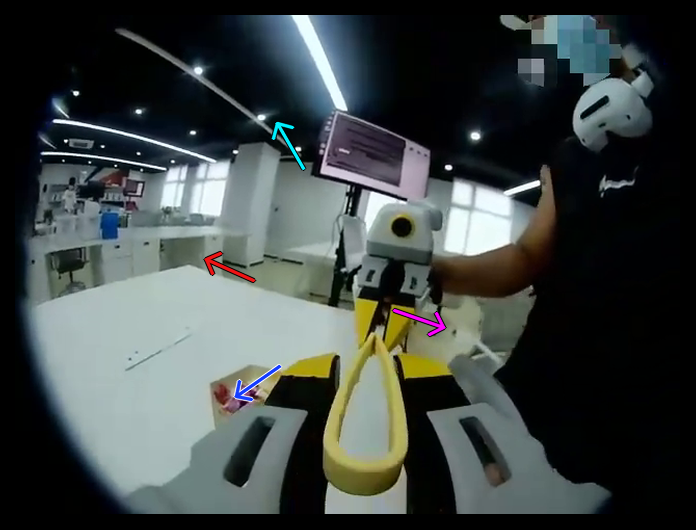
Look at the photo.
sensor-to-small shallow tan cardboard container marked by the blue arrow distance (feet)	0.9
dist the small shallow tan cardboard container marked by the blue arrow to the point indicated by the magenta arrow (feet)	8.9
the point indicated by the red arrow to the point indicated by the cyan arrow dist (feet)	8.6
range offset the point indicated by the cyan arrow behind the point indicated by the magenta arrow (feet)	1.7
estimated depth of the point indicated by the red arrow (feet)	8.1
